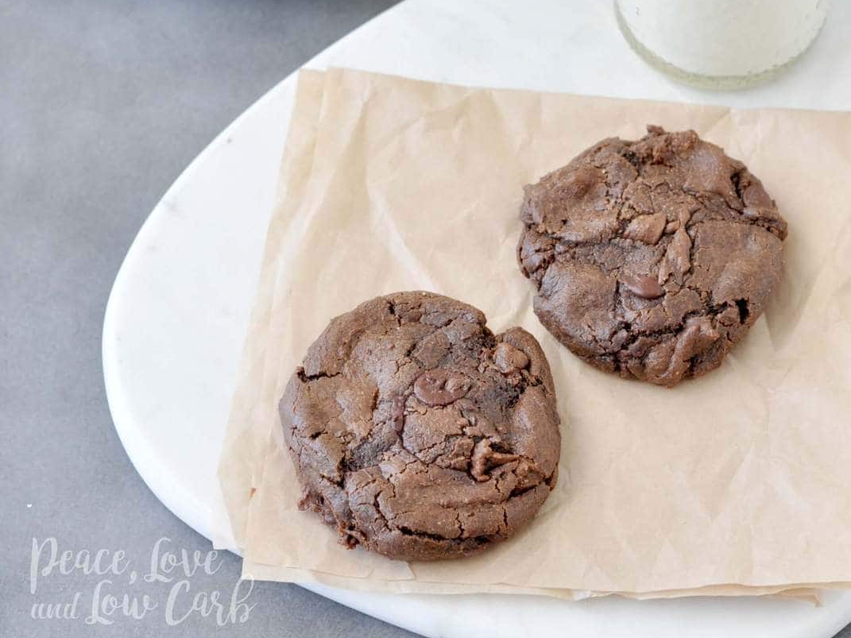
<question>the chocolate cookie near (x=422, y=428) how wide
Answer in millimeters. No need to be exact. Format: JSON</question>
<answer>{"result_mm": 71}</answer>
